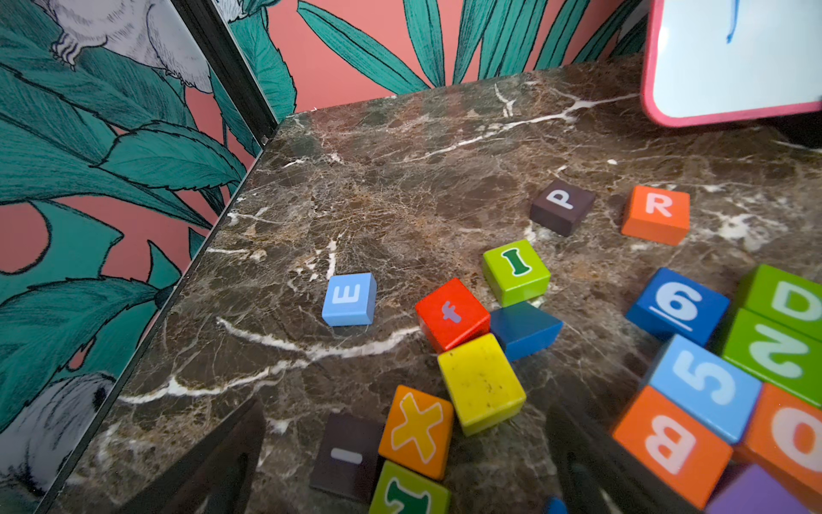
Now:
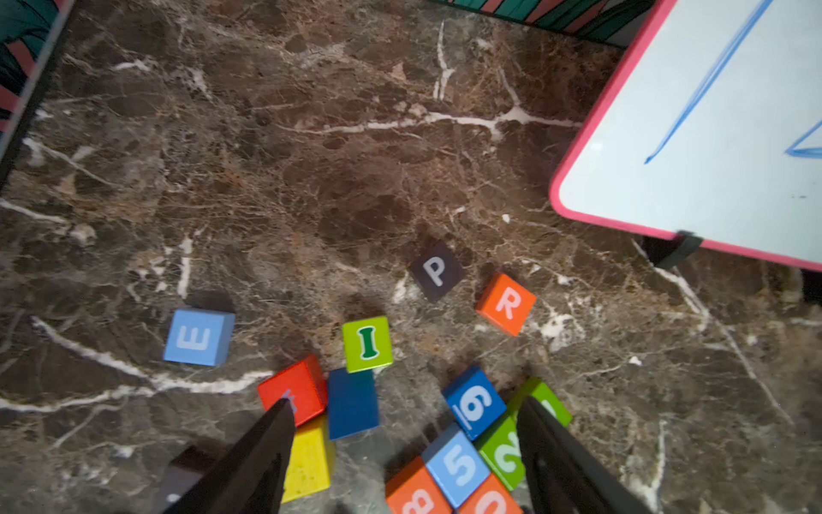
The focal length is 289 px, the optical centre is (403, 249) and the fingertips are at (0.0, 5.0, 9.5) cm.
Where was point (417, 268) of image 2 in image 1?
[541, 202]
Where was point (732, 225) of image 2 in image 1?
out of view
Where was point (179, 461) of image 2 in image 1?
[336, 428]
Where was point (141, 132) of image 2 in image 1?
[298, 191]
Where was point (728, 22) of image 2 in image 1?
out of view
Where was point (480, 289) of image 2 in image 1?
[617, 216]
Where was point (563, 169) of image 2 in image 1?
[647, 80]
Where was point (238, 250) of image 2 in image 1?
[373, 239]
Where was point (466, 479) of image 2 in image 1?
[726, 394]
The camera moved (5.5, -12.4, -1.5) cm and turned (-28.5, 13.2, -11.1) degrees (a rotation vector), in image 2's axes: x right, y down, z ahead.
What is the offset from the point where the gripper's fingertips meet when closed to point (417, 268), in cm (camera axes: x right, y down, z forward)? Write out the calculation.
Match in image 1: (541, 202)
Lens distortion: small
Without the rotation = (541, 202) rotated by (28.5, -13.2, 11.1) degrees = (506, 67)
Parallax in y = 67 - 268 = -201 px
Pixels from centre = 67 - 249 = -182 px
Depth = (focal length · move down - pixels from centre · move ahead) / parallax = (289 · (-12.4) - (-182) · (-1.5)) / (-201) = (-3583.6 - 273) / (-201) = -3856.6 / (-201) = 19.2 cm
Right of the camera = (x - centre x) · depth / focal length = (417 - 403) · 19.2 / 289 = 0.9 cm
Down from the camera = (y - centre y) · depth / focal length = (268 - 249) · 19.2 / 289 = 1.3 cm
From the fingertips = (right, down, depth) - fingertips = (0.9, 1.3, 19.2) - (0.0, 5.0, 9.5) = (0.9, -3.7, 9.7) cm
Between the fingers? no
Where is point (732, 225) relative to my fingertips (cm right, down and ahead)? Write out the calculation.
Match in image 1: out of view, so can't triangulate
Estimated depth ≈ 19.7 cm
Right of the camera ≈ 22.6 cm
Down from the camera ≈ -1.6 cm
From the fingertips = (right, down, depth) - fingertips = (22.6, -1.6, 19.7) - (0.0, 5.0, 9.5) = (22.6, -6.6, 10.2) cm
Between the fingers? no
